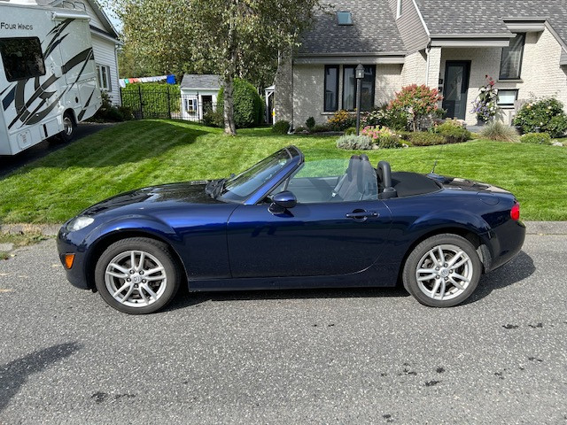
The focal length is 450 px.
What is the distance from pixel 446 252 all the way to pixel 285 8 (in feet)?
38.7

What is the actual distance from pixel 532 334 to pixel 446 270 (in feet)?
2.62

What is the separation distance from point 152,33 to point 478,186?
1272cm

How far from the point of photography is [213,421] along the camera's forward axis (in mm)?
2572

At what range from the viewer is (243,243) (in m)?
3.76

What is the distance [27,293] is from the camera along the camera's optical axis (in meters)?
4.34

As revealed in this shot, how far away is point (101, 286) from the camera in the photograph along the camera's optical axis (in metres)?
3.80

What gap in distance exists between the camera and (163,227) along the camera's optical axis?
12.3ft

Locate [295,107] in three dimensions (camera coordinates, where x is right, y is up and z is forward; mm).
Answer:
(492, 4318, 18469)

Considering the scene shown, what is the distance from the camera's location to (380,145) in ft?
40.1

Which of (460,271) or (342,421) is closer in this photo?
(342,421)

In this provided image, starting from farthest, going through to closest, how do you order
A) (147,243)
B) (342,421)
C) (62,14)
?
(62,14) > (147,243) > (342,421)

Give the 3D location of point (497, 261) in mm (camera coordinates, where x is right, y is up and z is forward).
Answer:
(1919, -441, 4027)

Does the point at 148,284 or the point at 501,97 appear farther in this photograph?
the point at 501,97

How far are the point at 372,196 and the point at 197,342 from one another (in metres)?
1.92

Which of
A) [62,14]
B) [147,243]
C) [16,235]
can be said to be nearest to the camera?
[147,243]

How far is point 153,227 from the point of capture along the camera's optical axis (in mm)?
3764

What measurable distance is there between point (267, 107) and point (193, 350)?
3174 centimetres

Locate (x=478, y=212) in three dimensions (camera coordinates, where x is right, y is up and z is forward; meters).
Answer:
(1.73, 0.00, 3.97)

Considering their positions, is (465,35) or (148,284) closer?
(148,284)

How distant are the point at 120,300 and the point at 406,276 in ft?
8.13

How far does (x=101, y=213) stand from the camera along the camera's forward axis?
13.0 ft

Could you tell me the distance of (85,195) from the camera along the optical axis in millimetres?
7766
